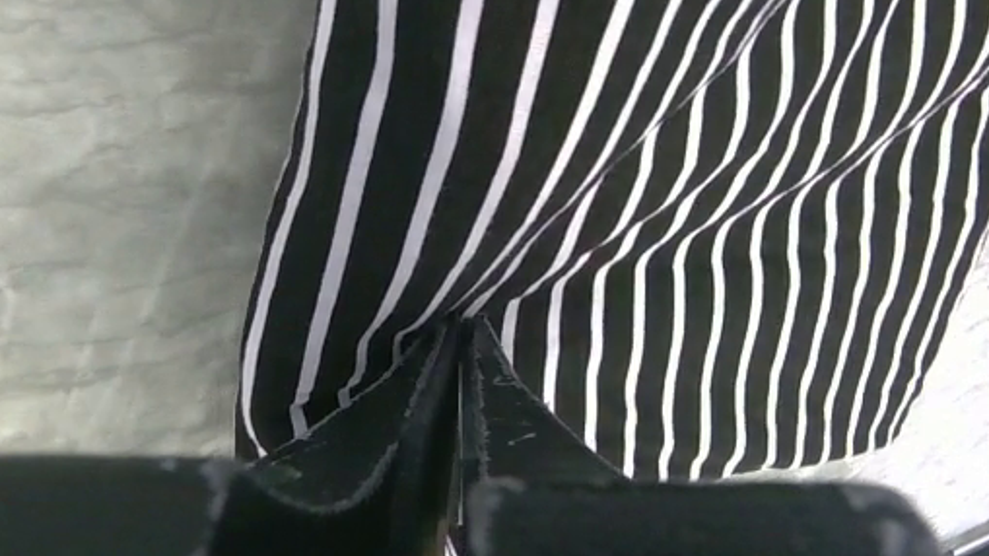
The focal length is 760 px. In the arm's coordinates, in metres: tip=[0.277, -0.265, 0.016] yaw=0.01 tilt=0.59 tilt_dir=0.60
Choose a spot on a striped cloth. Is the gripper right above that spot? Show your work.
Striped cloth: at (686, 57)
Going straight down, the gripper lands at: (451, 326)
Error right in the image ≈ 0.044 m
Error up in the image ≈ 0.050 m
Image right, in the arm's axes = (cos(yaw), sin(yaw)) = (cos(0.01), sin(0.01)) = (1.000, 0.010)
Image up, in the arm's axes = (-sin(yaw), cos(yaw)) = (-0.010, 1.000)
Move = error right · image right + error up · image up = 0.044 · (1.000, 0.010) + 0.050 · (-0.010, 1.000) = (0.043, 0.050) m
Goal = tip + move = (0.277, -0.265) + (0.043, 0.050) = (0.320, -0.215) m
Length of the move = √(0.043² + 0.050²) = 0.066 m
Lined up (within 0.02 m)? 0.066 ≥ 0.02, so no
